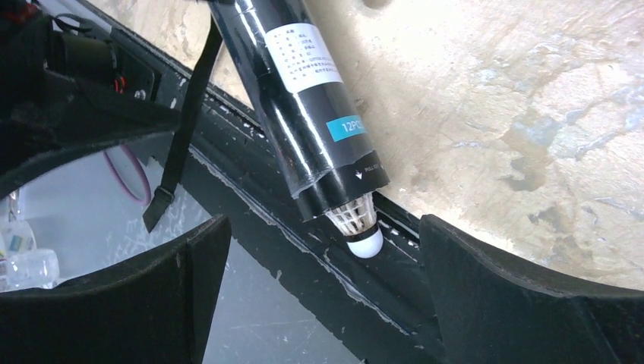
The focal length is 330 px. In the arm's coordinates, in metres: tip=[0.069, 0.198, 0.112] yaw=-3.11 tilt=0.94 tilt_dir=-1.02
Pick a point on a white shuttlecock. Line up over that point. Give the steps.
White shuttlecock: pixel (354, 219)
Going straight down, the gripper lands at: (410, 192)
Gap right in the picture ≈ -0.026 m
Gap up in the picture ≈ -0.016 m
Picture right, in the arm's axes = (cos(yaw), sin(yaw)) = (cos(-3.11), sin(-3.11)) = (-1.000, -0.032)
Picture up, in the arm's axes = (-sin(yaw), cos(yaw)) = (0.032, -1.000)
Move = gap right × picture right + gap up × picture up = -0.026 × (-1.000, -0.032) + (-0.016) × (0.032, -1.000) = (0.025, 0.017) m
Goal = tip + move = (0.069, 0.198) + (0.025, 0.017) = (0.094, 0.215) m
Length of the move = √(0.025² + 0.017²) = 0.030 m
Lined up before moving (within 0.02 m)? 0.030 ≥ 0.02, so no
